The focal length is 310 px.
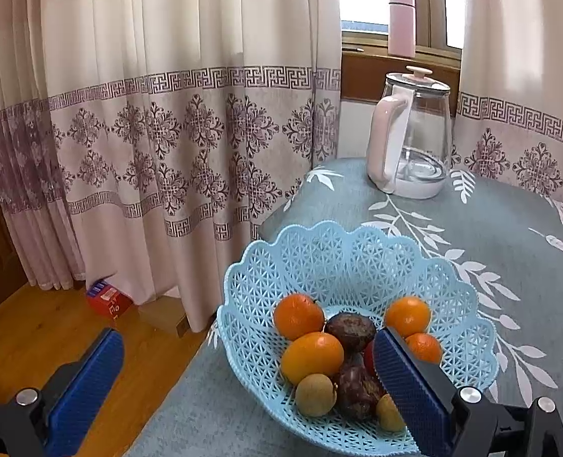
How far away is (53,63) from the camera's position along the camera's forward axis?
0.715 meters

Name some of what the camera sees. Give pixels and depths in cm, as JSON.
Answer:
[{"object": "pink handle", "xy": [380, 139], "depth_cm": 40.9}, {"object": "light blue lattice basket", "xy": [325, 257], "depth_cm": 29.2}]

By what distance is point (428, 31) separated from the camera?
2.052 feet

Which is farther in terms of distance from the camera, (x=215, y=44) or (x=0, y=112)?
(x=0, y=112)

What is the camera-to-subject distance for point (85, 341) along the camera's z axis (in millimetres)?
1005

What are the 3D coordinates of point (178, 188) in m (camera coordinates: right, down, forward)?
(-0.269, -0.107, 0.785)

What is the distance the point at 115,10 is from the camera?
2.071 feet

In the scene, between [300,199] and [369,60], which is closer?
[300,199]

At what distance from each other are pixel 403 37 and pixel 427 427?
0.735m

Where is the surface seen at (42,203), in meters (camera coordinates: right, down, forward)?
(-0.984, -0.120, 1.010)

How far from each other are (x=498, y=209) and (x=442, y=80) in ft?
1.045

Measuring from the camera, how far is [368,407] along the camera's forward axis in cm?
16.8

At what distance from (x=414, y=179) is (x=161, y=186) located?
0.615 metres

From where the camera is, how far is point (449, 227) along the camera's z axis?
0.400 meters

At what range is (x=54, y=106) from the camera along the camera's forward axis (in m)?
0.780

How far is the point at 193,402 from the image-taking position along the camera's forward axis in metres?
0.193

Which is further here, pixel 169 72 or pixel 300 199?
pixel 169 72

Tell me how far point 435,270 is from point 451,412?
0.744 feet
